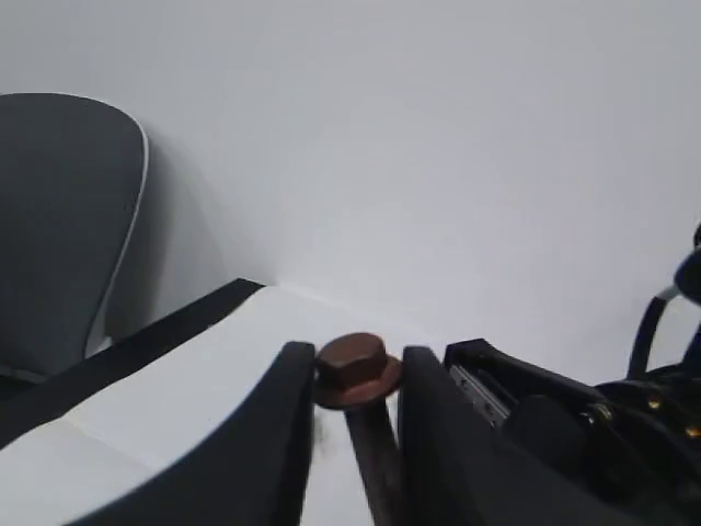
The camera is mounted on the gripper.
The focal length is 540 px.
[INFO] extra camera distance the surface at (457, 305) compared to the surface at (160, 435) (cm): 19.4
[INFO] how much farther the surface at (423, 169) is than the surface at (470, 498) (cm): 63.0
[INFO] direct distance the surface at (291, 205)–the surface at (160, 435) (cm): 37.4
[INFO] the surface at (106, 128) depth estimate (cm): 85.3
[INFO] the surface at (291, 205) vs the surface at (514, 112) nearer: surface at (514, 112)
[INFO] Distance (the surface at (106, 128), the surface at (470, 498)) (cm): 90.6
